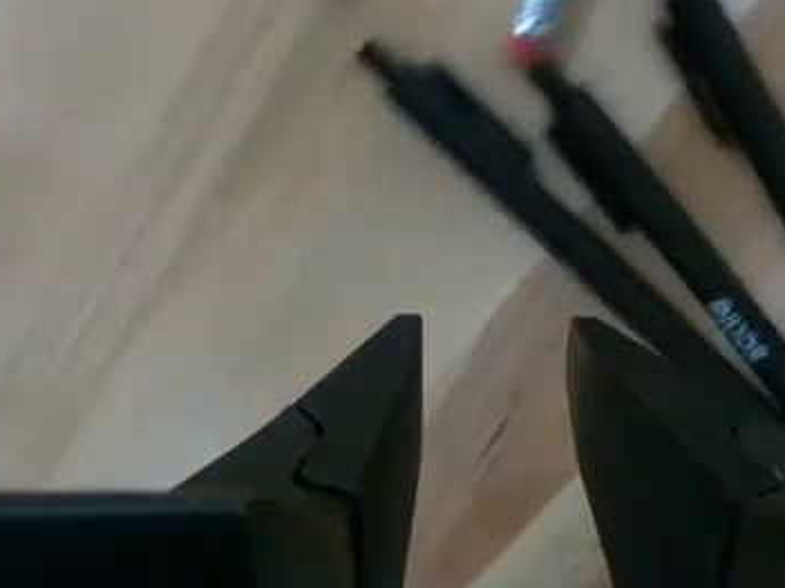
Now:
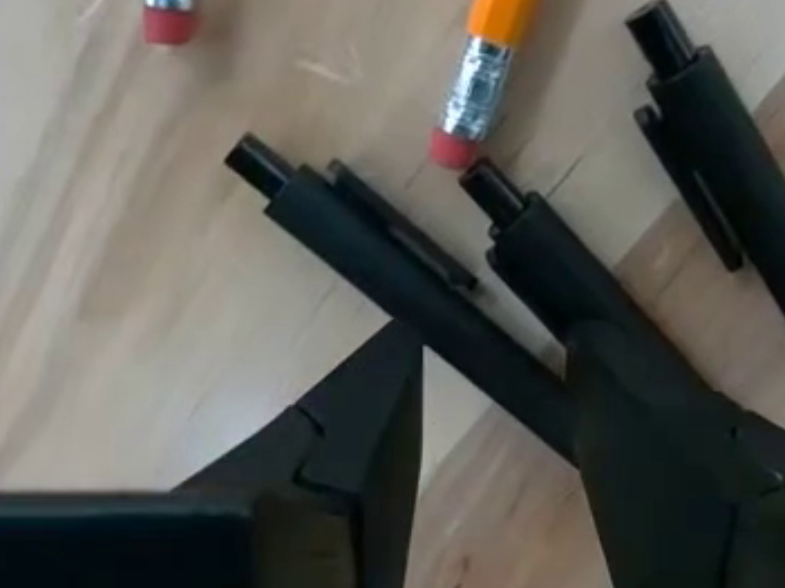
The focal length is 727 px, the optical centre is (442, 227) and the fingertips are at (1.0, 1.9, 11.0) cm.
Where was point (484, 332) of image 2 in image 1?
[541, 197]
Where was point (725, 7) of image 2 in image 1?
out of view
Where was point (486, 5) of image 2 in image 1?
out of view
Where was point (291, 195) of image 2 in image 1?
[399, 87]
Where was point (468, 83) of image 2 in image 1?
out of view
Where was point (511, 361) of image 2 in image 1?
[561, 210]
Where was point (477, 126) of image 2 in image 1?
[541, 31]
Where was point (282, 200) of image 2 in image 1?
[394, 90]
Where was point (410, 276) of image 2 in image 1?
[488, 152]
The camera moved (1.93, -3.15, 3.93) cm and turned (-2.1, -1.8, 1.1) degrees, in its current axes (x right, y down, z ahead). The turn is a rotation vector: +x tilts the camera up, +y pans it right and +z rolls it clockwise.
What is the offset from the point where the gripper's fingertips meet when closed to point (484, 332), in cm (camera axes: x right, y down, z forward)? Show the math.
Same point in image 1: (541, 197)
Lens distortion: small
With the camera's turn undone = (541, 197) rotated by (2.1, 1.8, -1.1) degrees = (564, 168)
Disparity in y = 168 − 332 = -164 px
Pixels from centre = 168 − 227 = -59 px
Depth = (focal length × move down − pixels from centre × move ahead) ÷ disparity = (727 × (-3.15) − (-59) × 3.93) ÷ (-164) = (-2290.05 − (-231.87)) ÷ (-164) = -2058.18 ÷ (-164) = 12.5 cm
Right of the camera = (x − centre x) × depth ÷ focal length = (484 − 442) × 12.5 ÷ 727 = 0.7 cm
Down from the camera = (y − centre y) × depth ÷ focal length = (332 − 227) × 12.5 ÷ 727 = 1.8 cm
From the fingertips = (right, down, depth) − fingertips = (0.7, 1.8, 12.5) − (1.0, 1.9, 11.0) = (-0.3, -0.1, 1.5) cm
Between the fingers? no
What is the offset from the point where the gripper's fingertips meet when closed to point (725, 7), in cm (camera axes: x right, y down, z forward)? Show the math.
Same point in image 1: out of view, so can't triangulate
Estimated depth ≈ 10.1 cm
Right of the camera = (x − centre x) × depth ÷ focal length = (725 − 442) × 10.1 ÷ 727 = 3.9 cm
Down from the camera = (y − centre y) × depth ÷ focal length = (7 − 227) × 10.1 ÷ 727 = -3.1 cm
From the fingertips = (right, down, depth) − fingertips = (3.9, -3.1, 10.1) − (1.0, 1.9, 11.0) = (2.9, -5.0, -0.9) cm
Between the fingers? no
